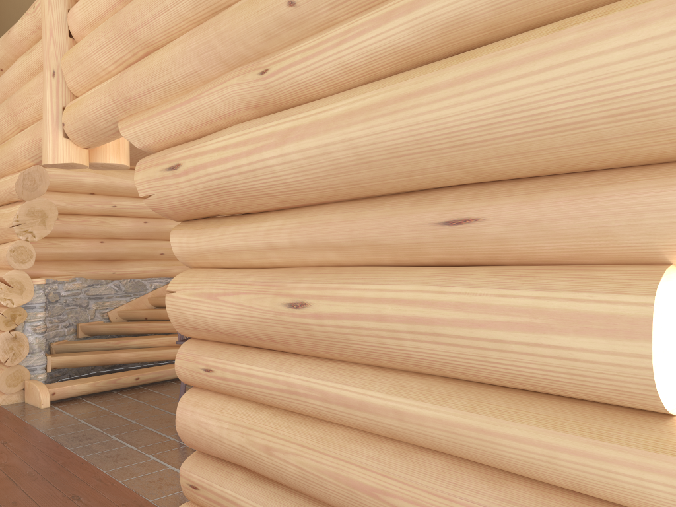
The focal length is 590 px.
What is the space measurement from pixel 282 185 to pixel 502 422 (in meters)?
1.53

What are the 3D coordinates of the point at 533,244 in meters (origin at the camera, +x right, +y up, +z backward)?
(0.69, 0.03, -2.05)

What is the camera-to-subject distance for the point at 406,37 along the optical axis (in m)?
2.38

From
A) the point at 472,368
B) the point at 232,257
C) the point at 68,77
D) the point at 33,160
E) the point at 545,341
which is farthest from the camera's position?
the point at 33,160

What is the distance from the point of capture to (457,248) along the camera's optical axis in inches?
90.3

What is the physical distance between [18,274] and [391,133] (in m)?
6.34

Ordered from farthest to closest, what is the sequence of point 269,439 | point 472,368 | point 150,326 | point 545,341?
point 150,326
point 269,439
point 472,368
point 545,341

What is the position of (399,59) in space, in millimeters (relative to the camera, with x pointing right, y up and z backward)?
(261, 819, -2476)

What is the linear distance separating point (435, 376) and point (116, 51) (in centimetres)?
364

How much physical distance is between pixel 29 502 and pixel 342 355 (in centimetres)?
292

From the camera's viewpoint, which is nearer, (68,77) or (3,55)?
(68,77)

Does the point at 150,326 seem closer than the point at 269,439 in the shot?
No

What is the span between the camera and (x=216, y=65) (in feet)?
11.4

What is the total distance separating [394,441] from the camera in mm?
2520

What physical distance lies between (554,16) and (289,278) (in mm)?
1651

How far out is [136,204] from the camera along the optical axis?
30.9 ft

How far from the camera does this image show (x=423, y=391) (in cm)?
233

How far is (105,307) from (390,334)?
7843mm

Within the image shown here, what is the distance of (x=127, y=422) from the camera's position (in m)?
6.17

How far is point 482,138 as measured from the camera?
6.73 ft

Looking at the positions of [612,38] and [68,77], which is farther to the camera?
[68,77]

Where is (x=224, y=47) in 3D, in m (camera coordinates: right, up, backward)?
(-0.65, 1.18, -3.35)

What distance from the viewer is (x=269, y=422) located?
9.99ft
